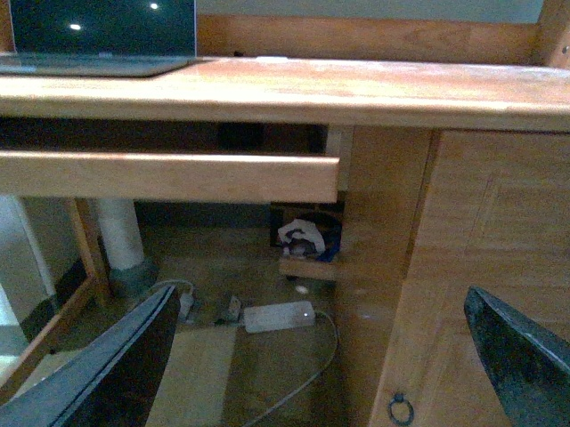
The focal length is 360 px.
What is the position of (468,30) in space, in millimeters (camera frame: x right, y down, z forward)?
(380, -388, 727)

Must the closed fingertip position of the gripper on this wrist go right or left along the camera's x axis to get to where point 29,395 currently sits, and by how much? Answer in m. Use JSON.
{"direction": "left", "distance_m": 0.052}

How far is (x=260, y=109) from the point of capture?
32.0cm

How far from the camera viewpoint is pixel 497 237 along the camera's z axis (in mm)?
416

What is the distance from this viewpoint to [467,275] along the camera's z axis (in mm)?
445

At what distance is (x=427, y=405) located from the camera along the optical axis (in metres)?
0.593

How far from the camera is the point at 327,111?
0.322 m

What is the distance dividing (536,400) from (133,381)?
0.285ft

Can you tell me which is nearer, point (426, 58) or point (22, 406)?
point (22, 406)

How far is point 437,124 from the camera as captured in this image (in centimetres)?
33.3

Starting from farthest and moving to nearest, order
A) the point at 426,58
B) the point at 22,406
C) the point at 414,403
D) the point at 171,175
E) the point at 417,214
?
1. the point at 426,58
2. the point at 414,403
3. the point at 417,214
4. the point at 171,175
5. the point at 22,406

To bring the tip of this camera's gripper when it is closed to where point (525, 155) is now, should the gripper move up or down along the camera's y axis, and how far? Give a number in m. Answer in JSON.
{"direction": "up", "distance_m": 0.087}

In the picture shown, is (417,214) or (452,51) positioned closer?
(417,214)

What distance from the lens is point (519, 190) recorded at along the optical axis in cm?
38.5

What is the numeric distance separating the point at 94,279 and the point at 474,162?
3.185ft

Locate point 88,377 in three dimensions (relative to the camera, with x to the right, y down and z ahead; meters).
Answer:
(-0.036, 0.029, 0.064)

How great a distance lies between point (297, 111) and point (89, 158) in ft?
0.632

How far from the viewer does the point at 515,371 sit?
0.081 m

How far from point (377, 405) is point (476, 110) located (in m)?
0.498

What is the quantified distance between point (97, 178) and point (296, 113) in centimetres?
19.3

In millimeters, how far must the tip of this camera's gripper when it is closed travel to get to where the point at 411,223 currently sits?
350

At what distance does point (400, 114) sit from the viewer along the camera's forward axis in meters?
0.329

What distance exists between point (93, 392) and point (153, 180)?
28.7 cm

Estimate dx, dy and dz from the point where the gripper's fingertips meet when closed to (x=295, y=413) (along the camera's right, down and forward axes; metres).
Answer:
(0.016, 0.452, 0.753)

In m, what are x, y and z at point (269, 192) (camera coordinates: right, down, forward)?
(-0.015, -0.024, 0.337)

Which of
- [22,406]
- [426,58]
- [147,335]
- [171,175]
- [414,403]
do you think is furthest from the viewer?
[426,58]

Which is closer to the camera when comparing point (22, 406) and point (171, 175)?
point (22, 406)
